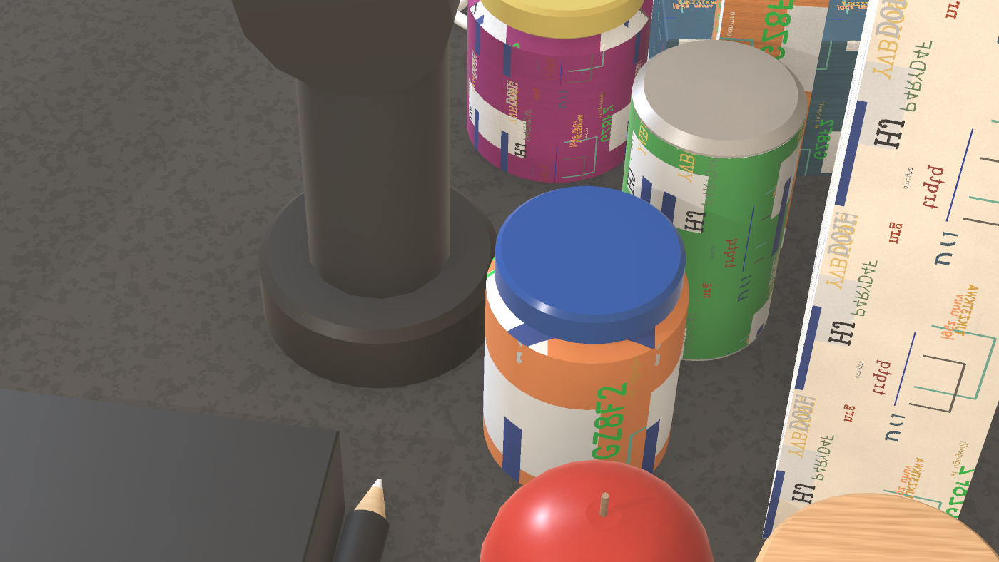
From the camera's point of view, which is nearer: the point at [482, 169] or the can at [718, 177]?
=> Closer: the can at [718, 177]
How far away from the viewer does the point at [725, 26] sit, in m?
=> It's 0.702 metres away.
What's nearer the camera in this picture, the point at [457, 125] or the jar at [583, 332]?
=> The closer one is the jar at [583, 332].
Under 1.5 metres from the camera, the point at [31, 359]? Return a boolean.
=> true
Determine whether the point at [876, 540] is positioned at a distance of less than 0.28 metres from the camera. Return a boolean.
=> false
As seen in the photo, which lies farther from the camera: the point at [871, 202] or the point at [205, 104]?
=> The point at [205, 104] is the farther one.
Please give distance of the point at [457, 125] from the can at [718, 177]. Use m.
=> Around 0.206 metres.
